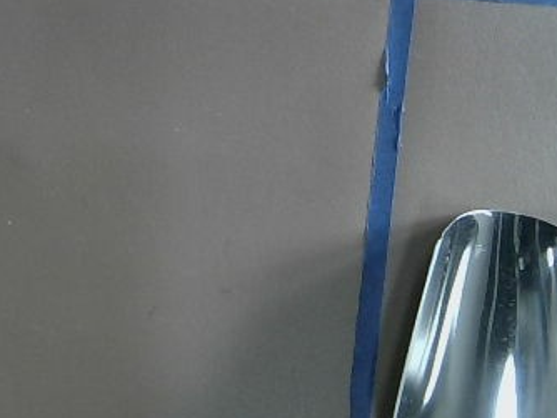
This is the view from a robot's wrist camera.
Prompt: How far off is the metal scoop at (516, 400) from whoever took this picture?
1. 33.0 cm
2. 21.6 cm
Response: 1

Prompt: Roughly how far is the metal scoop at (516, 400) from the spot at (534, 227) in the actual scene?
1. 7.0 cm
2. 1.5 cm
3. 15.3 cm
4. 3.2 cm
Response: 1

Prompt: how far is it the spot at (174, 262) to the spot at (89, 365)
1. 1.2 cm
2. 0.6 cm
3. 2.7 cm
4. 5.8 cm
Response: 4

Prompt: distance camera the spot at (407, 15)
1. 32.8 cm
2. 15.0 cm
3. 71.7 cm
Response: 1

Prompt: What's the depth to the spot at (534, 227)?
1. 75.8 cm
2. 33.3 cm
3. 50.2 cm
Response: 2

